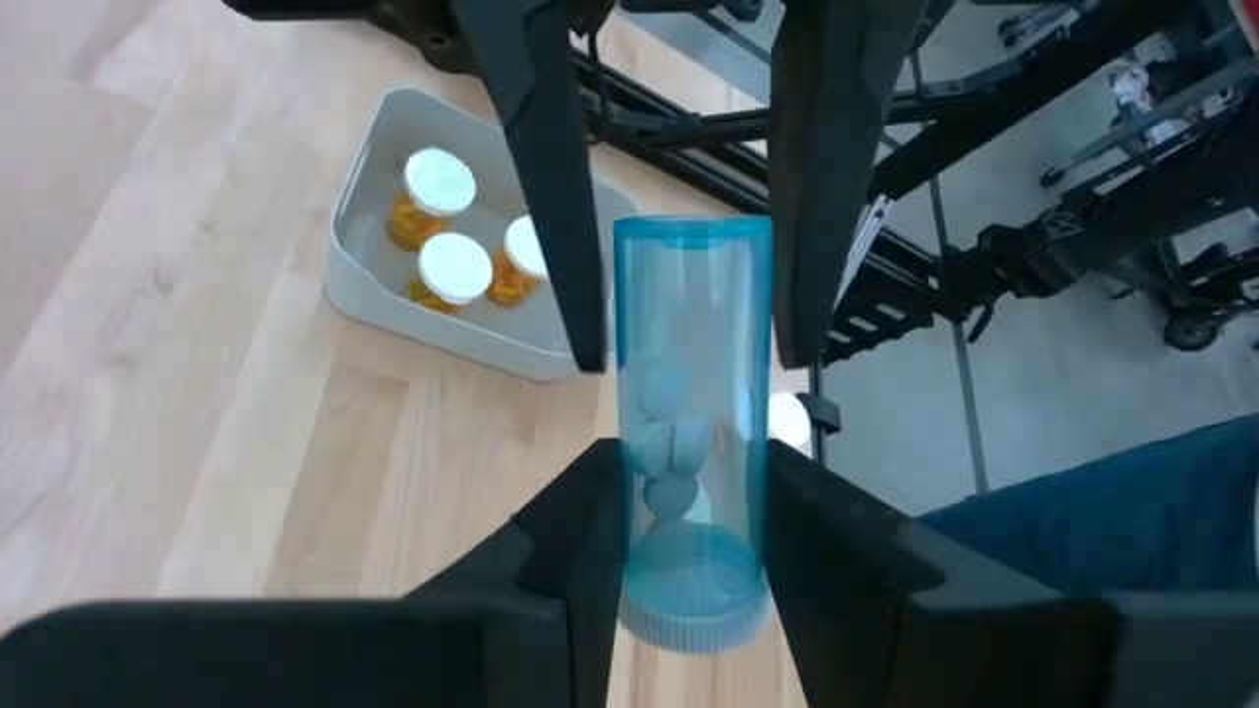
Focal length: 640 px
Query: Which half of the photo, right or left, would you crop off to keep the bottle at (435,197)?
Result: right
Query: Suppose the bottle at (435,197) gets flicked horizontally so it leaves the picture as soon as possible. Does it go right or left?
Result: left
